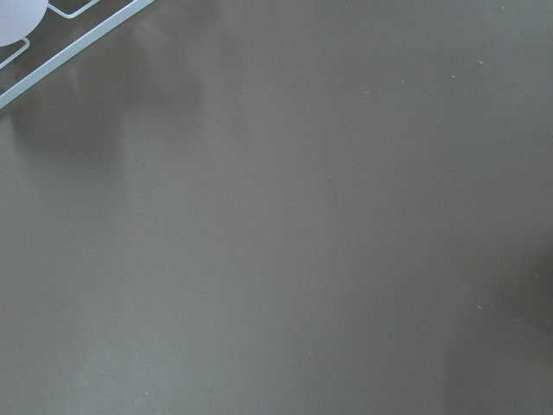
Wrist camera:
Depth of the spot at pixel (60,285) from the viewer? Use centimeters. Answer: about 38.8 centimeters
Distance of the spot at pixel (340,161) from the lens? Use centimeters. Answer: about 35.9 centimeters
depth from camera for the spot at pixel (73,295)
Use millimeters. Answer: about 387 millimeters
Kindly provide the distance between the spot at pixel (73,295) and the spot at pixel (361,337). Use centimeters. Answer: about 27.6 centimeters
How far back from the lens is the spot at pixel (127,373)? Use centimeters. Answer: about 38.3 centimeters
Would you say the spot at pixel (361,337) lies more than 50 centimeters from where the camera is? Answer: no
